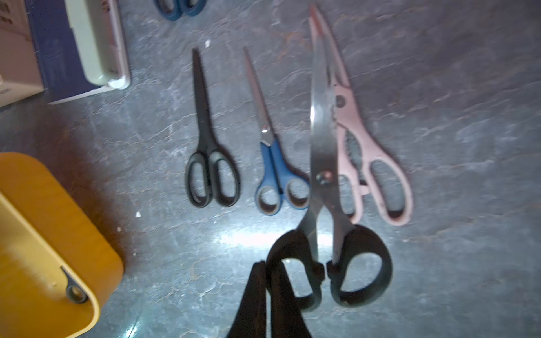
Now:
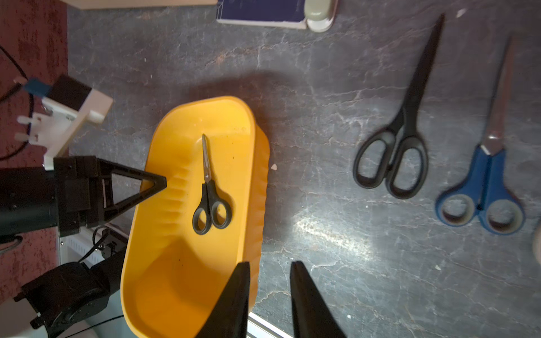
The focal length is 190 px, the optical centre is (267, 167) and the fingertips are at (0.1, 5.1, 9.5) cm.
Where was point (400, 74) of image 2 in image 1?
[191, 102]
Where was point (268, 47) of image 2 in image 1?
[96, 113]
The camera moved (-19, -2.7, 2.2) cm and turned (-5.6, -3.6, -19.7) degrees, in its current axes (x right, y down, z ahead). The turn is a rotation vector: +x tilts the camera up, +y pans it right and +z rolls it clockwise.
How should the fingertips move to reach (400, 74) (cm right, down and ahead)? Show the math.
In image 1: (191, 102)
Lens distortion: small
With the camera's turn undone = (191, 102) rotated by (5.6, 3.6, 19.7) degrees = (231, 62)
Shift in x = 231 - 400 = -169 px
Pixels from centre = 231 - 267 = -36 px
Depth = (focal length × move right - pixels from centre × move ahead) / shift = (190 × (-19) - (-36) × 2.2) / (-169) = (-3610 - (-79.2)) / (-169) = -3530.8 / (-169) = 20.9 cm
Right of the camera ≈ 14.8 cm
Down from the camera ≈ -9.6 cm
Offset = (right, down, depth) - fingertips = (14.8, -9.6, 20.9) - (0.1, 5.1, 9.5) = (14.7, -14.7, 11.4) cm
Between the fingers? no
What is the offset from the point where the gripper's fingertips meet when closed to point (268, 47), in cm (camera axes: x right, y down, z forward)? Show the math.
In image 1: (96, 113)
Lens distortion: small
With the camera's turn undone = (96, 113) rotated by (5.6, 3.6, 19.7) degrees = (140, 43)
Shift in x = 140 - 268 = -128 px
Pixels from centre = 140 - 267 = -127 px
Depth = (focal length × move right - pixels from centre × move ahead) / shift = (190 × (-19) - (-127) × 2.2) / (-128) = (-3610 - (-279.4)) / (-128) = -3330.6 / (-128) = 26.0 cm
Right of the camera ≈ 0.2 cm
Down from the camera ≈ -15.3 cm
Offset = (right, down, depth) - fingertips = (0.2, -15.3, 26.0) - (0.1, 5.1, 9.5) = (0.1, -20.4, 16.5) cm
Between the fingers? no
